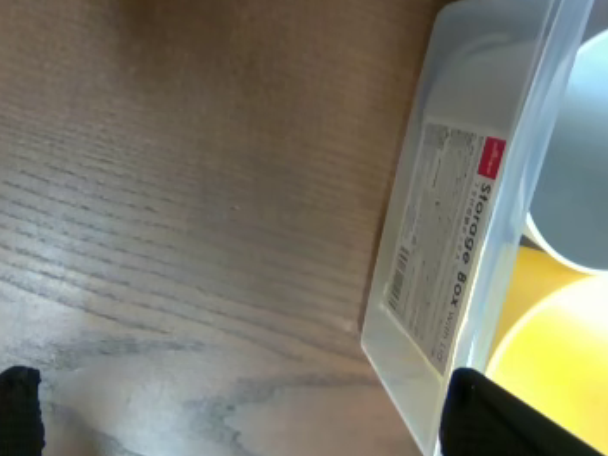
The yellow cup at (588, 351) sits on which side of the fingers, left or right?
Right
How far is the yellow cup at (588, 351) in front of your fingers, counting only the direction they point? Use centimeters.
8.8 cm
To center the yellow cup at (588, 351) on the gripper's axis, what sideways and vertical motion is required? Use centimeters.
12.9 cm to the right and 6.7 cm down
